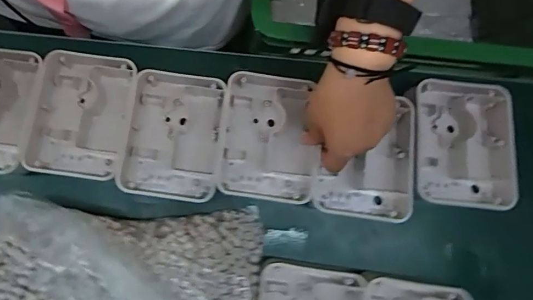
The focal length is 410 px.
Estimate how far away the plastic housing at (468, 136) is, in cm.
45.3
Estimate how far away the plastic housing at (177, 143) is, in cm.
44.8
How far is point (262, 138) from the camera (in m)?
0.428
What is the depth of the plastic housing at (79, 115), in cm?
45.0
